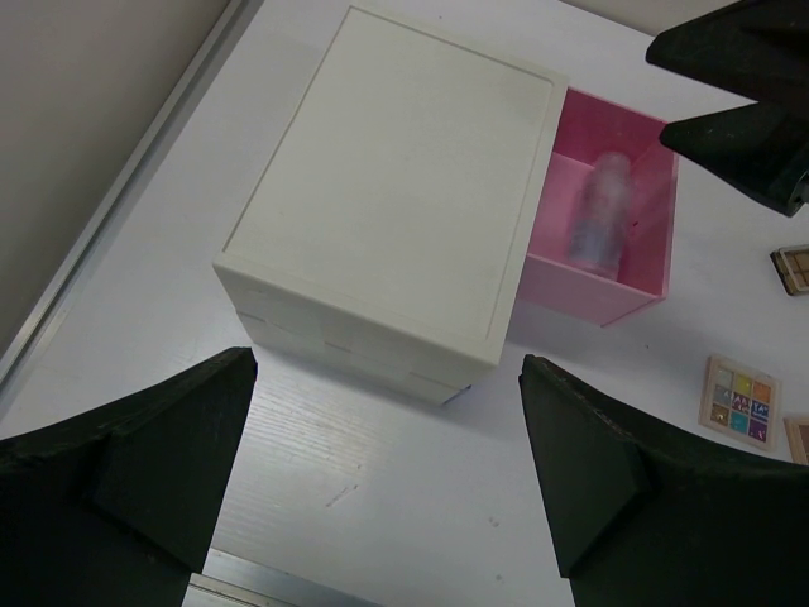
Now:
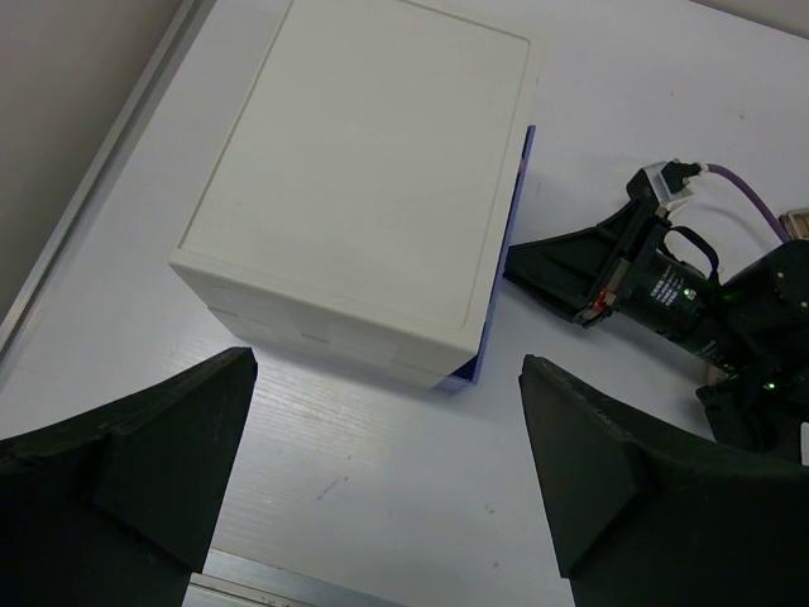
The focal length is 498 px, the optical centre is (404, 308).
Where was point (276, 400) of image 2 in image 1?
[290, 407]
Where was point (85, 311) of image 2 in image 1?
[107, 312]
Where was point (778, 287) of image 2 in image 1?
moved
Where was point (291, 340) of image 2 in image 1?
[310, 349]
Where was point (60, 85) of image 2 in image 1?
[98, 96]
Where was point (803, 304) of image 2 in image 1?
moved
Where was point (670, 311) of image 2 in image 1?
moved
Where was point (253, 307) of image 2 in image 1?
[283, 313]
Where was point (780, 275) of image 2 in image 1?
moved
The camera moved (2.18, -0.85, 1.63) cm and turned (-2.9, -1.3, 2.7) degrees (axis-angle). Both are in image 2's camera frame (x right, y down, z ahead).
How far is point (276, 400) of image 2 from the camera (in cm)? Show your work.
In image 1: (290, 407)
Lens distortion: small
Without the rotation = (290, 407) rotated by (2.9, 1.3, -2.7) degrees = (307, 386)
Parallax in x = 307 − 276 = 31 px
Pixels from centre = 307 − 404 = -97 px
Depth = (focal length × move right − pixels from centre × move ahead) / parallax = (498 × 2.18 − (-97) × 1.63) / 31 = (1085.64 − (-158.11)) / 31 = 1243.75 / 31 = 40.1 cm
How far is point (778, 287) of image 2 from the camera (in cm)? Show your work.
In image 1: it moved, so can't triangulate
Estimated depth ≈ 29.7 cm
